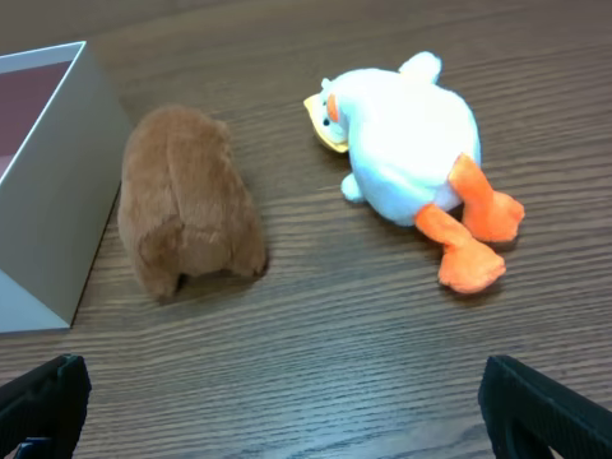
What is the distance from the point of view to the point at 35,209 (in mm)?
224

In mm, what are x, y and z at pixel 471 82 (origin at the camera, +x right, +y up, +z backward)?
(138, 124, -355)

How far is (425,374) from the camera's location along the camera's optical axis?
0.682ft

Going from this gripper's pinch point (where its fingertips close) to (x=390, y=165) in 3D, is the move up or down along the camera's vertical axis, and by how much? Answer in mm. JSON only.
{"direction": "up", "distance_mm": 70}

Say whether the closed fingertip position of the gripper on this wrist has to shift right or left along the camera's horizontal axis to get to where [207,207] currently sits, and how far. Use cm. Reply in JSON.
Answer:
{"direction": "left", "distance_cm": 4.5}

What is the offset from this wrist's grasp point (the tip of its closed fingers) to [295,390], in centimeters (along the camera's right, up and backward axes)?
(0.1, -4.7, -11.5)

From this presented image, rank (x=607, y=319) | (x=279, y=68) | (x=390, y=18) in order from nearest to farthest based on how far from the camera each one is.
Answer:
(x=607, y=319)
(x=279, y=68)
(x=390, y=18)

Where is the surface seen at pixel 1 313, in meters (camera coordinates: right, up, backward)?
(-0.179, -0.049, -0.231)

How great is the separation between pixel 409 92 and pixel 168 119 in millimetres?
138

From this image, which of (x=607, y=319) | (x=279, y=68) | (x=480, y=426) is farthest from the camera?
(x=279, y=68)

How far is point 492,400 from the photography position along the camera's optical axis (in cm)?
9.2

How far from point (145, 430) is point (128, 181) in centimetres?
13.0

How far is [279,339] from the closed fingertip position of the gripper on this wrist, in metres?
0.136

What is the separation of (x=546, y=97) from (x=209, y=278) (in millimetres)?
288

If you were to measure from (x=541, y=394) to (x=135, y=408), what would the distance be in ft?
0.659

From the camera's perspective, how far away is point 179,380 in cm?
22.0

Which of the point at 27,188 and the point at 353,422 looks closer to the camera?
the point at 353,422

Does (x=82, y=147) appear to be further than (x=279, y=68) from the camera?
No

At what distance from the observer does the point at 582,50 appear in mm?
363

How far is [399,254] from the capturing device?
25.5 cm

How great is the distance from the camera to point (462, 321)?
22.3 cm

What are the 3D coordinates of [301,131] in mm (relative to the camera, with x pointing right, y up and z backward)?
(-4, 80, -341)

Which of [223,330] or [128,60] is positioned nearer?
[223,330]

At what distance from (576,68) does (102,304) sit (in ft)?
1.326

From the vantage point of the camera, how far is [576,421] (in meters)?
0.067

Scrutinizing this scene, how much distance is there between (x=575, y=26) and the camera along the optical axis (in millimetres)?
387

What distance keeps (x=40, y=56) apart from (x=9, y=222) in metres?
0.170
